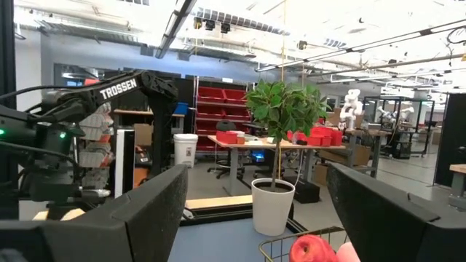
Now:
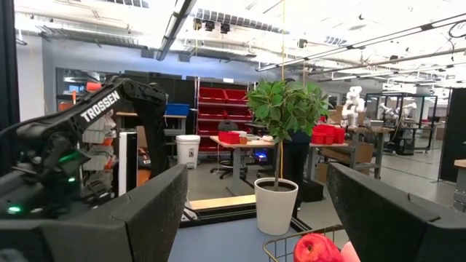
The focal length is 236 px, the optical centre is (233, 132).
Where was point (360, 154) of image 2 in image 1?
[356, 157]
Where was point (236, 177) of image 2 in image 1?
[233, 177]
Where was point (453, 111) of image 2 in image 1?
[449, 116]
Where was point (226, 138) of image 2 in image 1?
[224, 138]
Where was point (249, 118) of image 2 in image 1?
[247, 118]
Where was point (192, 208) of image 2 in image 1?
[189, 207]
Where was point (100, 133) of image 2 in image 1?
[98, 130]
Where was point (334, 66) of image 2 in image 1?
[333, 69]
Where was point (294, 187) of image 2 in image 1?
[291, 188]
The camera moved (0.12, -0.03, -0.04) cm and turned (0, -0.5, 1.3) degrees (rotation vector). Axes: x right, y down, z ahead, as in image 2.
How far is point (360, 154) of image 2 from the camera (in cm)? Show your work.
Match in image 1: (356, 157)
Lens distortion: small
With the camera's turn undone = (356, 157) rotated by (0, 0.5, -1.3) degrees = (359, 154)
Disparity in x = 359 - 360 = -1 px, too small to triangulate
Depth ≈ 339.9 cm
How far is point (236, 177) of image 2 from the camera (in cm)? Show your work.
Match in image 1: (233, 177)
Lens distortion: small
With the camera's turn undone = (233, 177) rotated by (0, 0.5, -1.3) degrees = (236, 177)
Disparity in x = 236 - 236 = 0 px, too small to triangulate
Depth ≈ 296.8 cm
